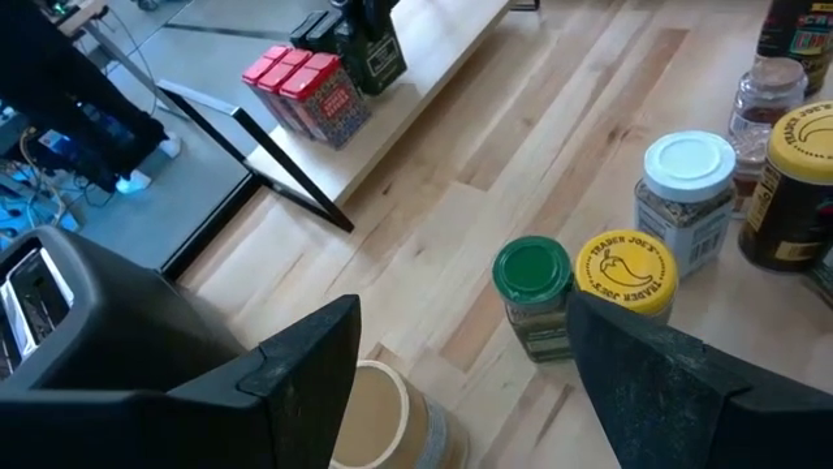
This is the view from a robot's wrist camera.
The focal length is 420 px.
How far past the fingertips, in the pointing direction, is the white-lidded jar seen at (683, 190)?
=> roughly 0.131 meters
The gripper must shift which way to line up with the pale lid seen at (690, 158), left or right?
=> right
Which way should you move, and how far in each direction, so you point directly at the white-lidded jar seen at (683, 190)?
=> 0.137 meters to the right / 0.001 meters up
